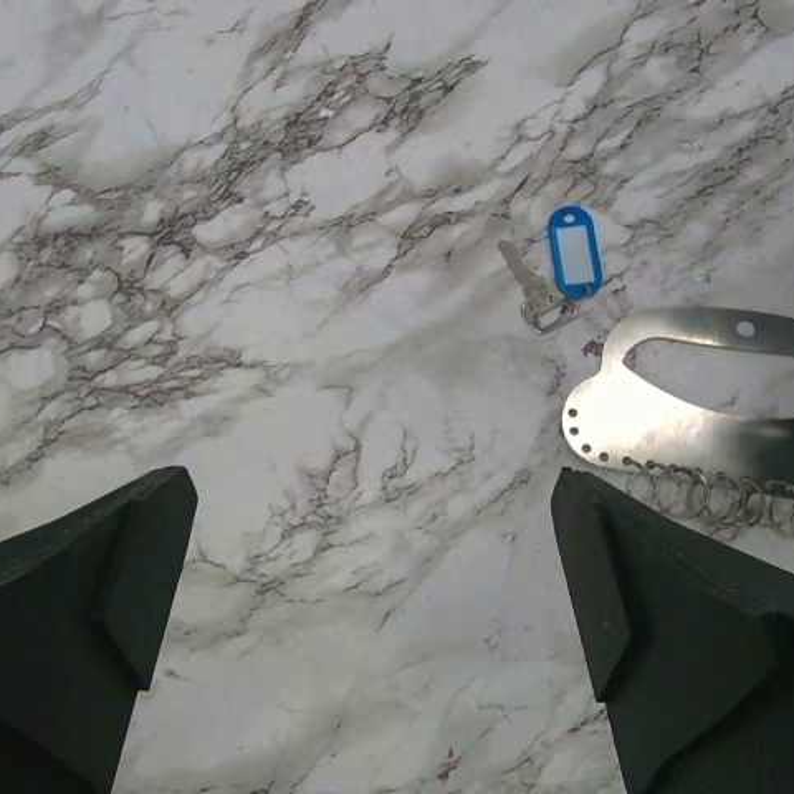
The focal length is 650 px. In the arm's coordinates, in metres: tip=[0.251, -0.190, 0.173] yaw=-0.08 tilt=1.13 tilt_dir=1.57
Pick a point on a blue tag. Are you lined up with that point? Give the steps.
Blue tag: at (573, 240)
Where the gripper would land, going straight down: (444, 528)
Error right in the image ≈ 0.066 m
Error up in the image ≈ 0.138 m
Image right, in the arm's axes = (cos(yaw), sin(yaw)) = (cos(-0.08), sin(-0.08)) = (0.997, -0.080)
Image up, in the arm's axes = (-sin(yaw), cos(yaw)) = (0.080, 0.997)
Move = error right * image right + error up * image up = 0.066 * (0.997, -0.080) + 0.138 * (0.080, 0.997) = (0.077, 0.132) m
Goal = tip + move = (0.251, -0.190) + (0.077, 0.132) = (0.328, -0.058) m
Distance to move = sqrt(0.077^2 + 0.132^2) = 0.153 m
Lined up (within 0.02 m)? 0.153 >= 0.02, so no
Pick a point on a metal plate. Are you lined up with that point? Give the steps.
Metal plate: at (621, 420)
Where the gripper would land, going straight down: (444, 528)
Error right in the image ≈ 0.082 m
Error up in the image ≈ 0.048 m
Image right, in the arm's axes = (cos(yaw), sin(yaw)) = (cos(-0.08), sin(-0.08)) = (0.997, -0.080)
Image up, in the arm's axes = (-sin(yaw), cos(yaw)) = (0.080, 0.997)
Move = error right * image right + error up * image up = 0.082 * (0.997, -0.080) + 0.048 * (0.080, 0.997) = (0.086, 0.041) m
Goal = tip + move = (0.251, -0.190) + (0.086, 0.041) = (0.337, -0.149) m
Distance to move = sqrt(0.086^2 + 0.041^2) = 0.095 m
Lined up (within 0.02 m)? 0.095 >= 0.02, so no
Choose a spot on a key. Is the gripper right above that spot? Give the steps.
Key: at (545, 301)
Where the gripper would land, going straight down: (444, 528)
Error right in the image ≈ 0.052 m
Error up in the image ≈ 0.107 m
Image right, in the arm's axes = (cos(yaw), sin(yaw)) = (cos(-0.08), sin(-0.08)) = (0.997, -0.080)
Image up, in the arm's axes = (-sin(yaw), cos(yaw)) = (0.080, 0.997)
Move = error right * image right + error up * image up = 0.052 * (0.997, -0.080) + 0.107 * (0.080, 0.997) = (0.060, 0.103) m
Goal = tip + move = (0.251, -0.190) + (0.060, 0.103) = (0.311, -0.087) m
Distance to move = sqrt(0.060^2 + 0.103^2) = 0.119 m
Lined up (within 0.02 m)? 0.119 >= 0.02, so no
